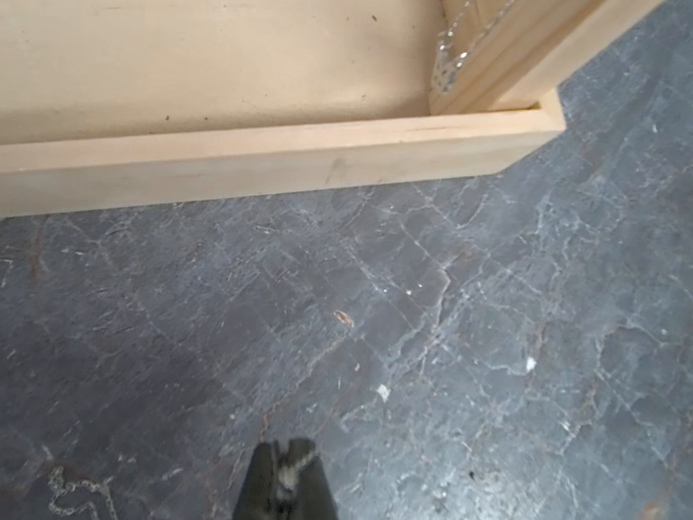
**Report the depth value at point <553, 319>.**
6.8in.

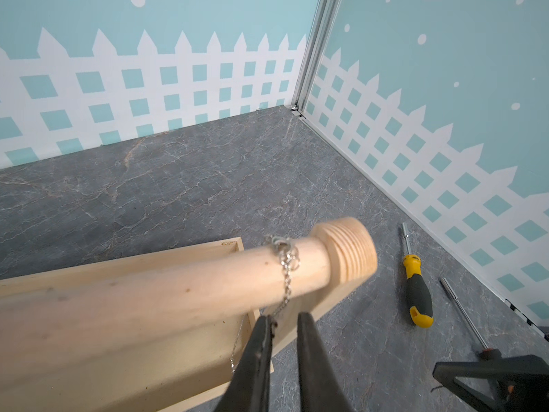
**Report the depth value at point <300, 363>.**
3.0in.

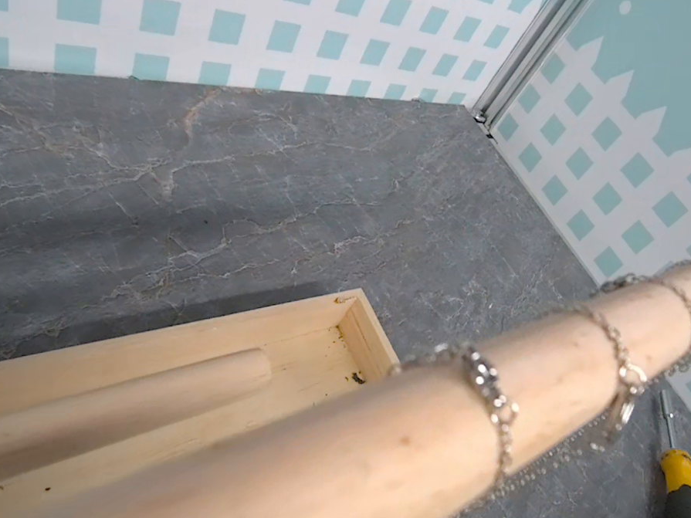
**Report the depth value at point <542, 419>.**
2.9in.

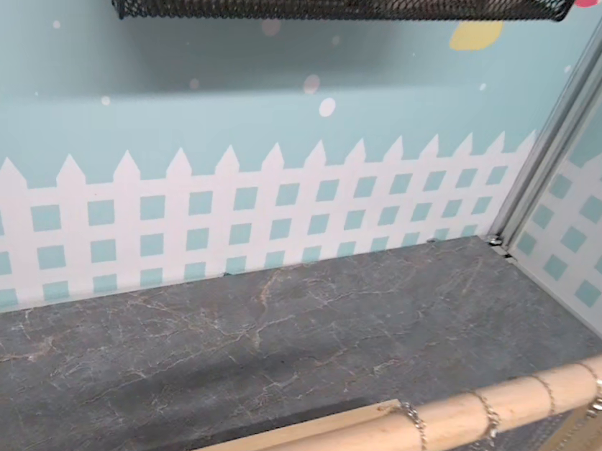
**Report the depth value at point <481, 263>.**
31.2in.

